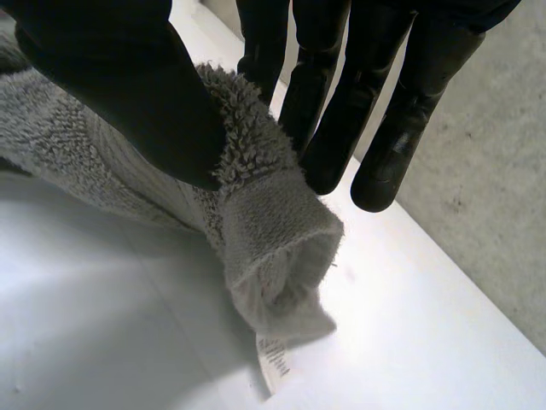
- is the camera less than 200 mm away from point (467, 223)
- No
- is the camera less than 300 mm away from point (492, 164)
- No
- is the camera less than 1000 mm away from point (518, 21)
- Yes
- is the camera less than 400 mm away from point (432, 196)
- No
- is the camera less than 900 mm away from point (531, 289)
- Yes
- is the camera less than 300 mm away from point (463, 70)
- No
